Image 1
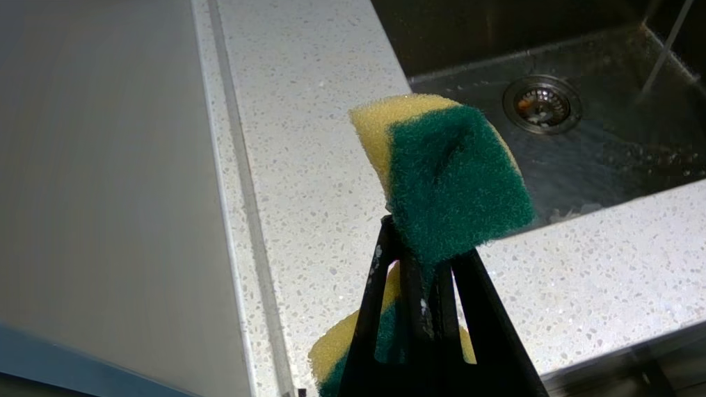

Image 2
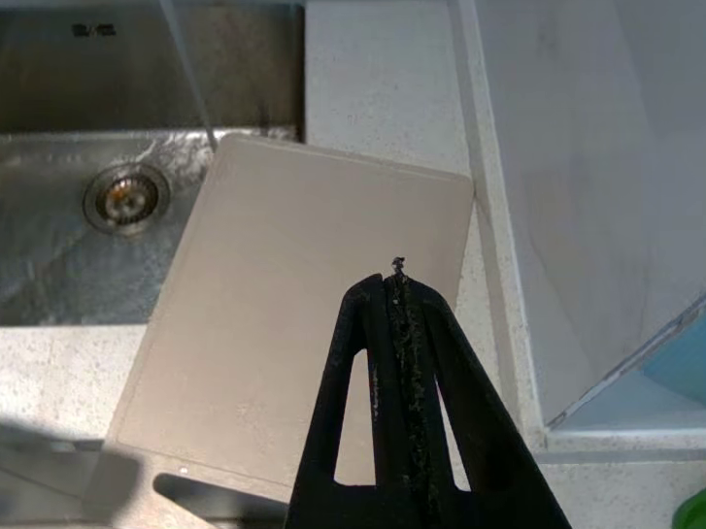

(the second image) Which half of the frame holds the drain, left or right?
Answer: left
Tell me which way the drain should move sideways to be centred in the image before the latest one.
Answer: left
